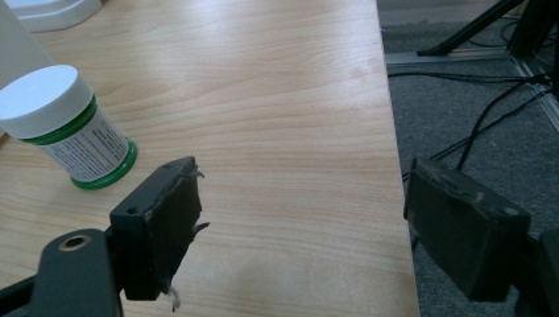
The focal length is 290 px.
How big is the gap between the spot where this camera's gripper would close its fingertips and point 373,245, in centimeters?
4.0

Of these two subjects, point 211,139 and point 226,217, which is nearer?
point 226,217

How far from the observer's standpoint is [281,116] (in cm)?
17.1

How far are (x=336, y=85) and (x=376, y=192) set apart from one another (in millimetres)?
82

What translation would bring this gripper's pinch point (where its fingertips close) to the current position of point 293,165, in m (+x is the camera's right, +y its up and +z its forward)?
(-0.002, 0.003, 0.034)

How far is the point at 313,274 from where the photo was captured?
0.110 meters

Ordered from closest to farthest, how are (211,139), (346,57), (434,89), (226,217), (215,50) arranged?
(226,217), (211,139), (346,57), (215,50), (434,89)

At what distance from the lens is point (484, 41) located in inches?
44.76

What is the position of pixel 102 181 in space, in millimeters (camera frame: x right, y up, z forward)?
(-97, -13, 156)

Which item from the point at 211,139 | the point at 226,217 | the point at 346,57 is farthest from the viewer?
the point at 346,57

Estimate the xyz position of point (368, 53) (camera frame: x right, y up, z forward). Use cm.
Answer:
(6.2, 7.3, 19.9)

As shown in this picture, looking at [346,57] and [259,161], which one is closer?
[259,161]

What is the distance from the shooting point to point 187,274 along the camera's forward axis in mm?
119

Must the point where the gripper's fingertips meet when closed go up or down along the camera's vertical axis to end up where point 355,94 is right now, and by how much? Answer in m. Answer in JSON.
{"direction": "up", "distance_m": 0.045}

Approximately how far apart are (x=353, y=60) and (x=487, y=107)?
3.089ft

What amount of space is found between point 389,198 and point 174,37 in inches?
9.52

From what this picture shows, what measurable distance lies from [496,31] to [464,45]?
0.164 metres

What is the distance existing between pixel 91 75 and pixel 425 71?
3.680ft

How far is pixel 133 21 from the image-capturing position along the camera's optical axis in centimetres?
31.1

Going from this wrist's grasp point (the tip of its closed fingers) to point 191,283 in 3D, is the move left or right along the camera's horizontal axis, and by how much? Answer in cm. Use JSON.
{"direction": "left", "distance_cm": 4.4}

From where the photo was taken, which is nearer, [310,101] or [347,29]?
[310,101]

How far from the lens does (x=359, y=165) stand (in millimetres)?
140

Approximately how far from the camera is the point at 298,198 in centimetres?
13.3

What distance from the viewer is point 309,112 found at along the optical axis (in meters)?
0.170

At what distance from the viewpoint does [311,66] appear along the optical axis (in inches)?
7.88

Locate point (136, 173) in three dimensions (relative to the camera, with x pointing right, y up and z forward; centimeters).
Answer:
(-8.0, -0.9, 16.1)

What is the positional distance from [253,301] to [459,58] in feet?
4.204
